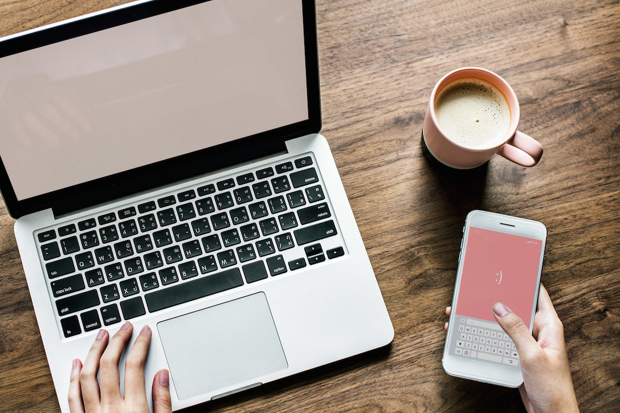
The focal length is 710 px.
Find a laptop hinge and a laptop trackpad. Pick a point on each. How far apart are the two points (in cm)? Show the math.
Laptop hinge: pixel (163, 177), depth ≈ 65.7 cm
Laptop trackpad: pixel (221, 346), depth ≈ 63.6 cm
Offset across the image ≈ 16.2 cm
Depth offset = 65.7 - 63.6 = 2.1 cm
Straight-line distance = √(offset across the image² + depth offset²) = √(16.2² + 2.1²) = 16.3 cm
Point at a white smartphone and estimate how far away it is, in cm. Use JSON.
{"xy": [488, 284], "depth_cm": 65.5}
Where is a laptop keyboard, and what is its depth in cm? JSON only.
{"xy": [187, 245], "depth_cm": 64.7}
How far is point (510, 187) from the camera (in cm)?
68.9
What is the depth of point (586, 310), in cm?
67.1
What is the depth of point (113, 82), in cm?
59.0
